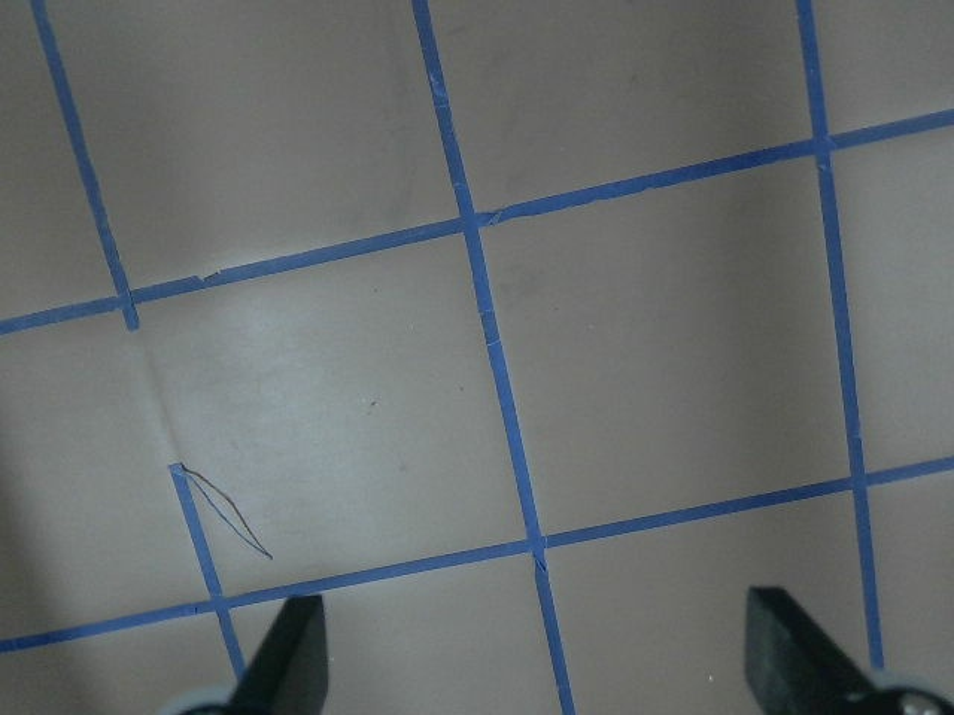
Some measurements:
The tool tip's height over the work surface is 33.2 cm.
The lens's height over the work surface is 47.8 cm.
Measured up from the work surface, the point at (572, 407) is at 0.0 cm.
